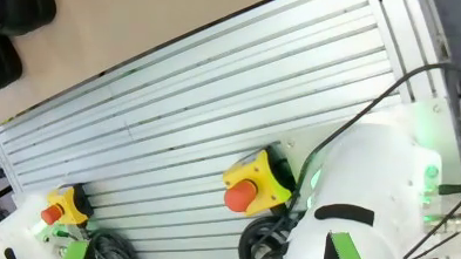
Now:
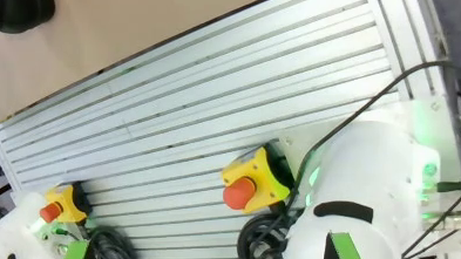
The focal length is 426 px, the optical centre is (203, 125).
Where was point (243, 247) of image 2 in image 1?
[244, 250]
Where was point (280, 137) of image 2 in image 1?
[282, 140]
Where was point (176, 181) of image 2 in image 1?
[178, 183]
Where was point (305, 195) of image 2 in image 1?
[307, 197]
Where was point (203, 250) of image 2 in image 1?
[204, 252]
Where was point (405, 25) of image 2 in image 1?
[407, 27]
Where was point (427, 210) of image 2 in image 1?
[429, 212]
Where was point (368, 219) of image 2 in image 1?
[370, 222]
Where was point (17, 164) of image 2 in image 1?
[18, 166]
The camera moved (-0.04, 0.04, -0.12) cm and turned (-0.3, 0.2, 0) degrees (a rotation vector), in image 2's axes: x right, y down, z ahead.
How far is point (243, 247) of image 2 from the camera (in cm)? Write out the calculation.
Same point in image 1: (244, 250)
Lens distortion: too large to triangulate
Depth ≈ 70.7 cm
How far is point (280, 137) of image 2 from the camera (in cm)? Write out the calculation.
Same point in image 1: (282, 140)
Lens distortion: small
With the camera's turn undone = (282, 140) rotated by (0.3, -0.2, 0) degrees = (280, 138)
Disparity in y = 138 − 137 = 1 px, too small to triangulate
Depth ≈ 61.8 cm
